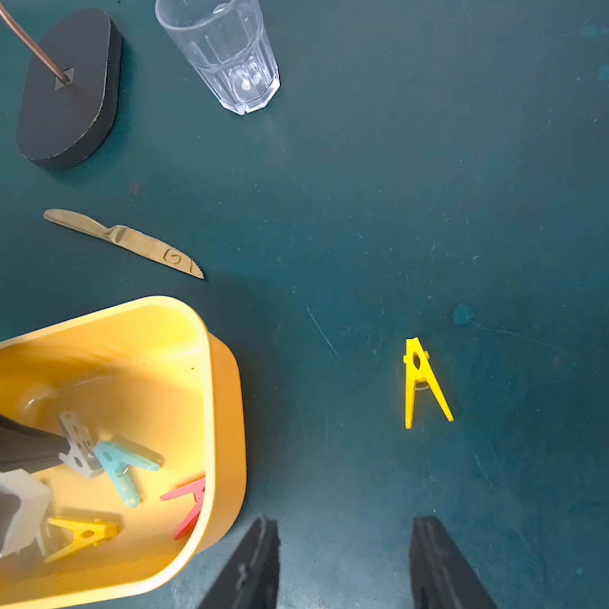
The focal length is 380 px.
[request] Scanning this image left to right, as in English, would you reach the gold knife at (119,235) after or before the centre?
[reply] before
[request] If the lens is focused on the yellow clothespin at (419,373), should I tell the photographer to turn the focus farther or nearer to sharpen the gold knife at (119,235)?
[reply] farther
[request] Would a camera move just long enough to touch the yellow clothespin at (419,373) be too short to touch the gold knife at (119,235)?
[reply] yes
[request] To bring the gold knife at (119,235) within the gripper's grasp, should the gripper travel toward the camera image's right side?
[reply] no
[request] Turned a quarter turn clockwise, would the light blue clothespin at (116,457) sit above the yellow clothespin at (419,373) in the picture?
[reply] yes
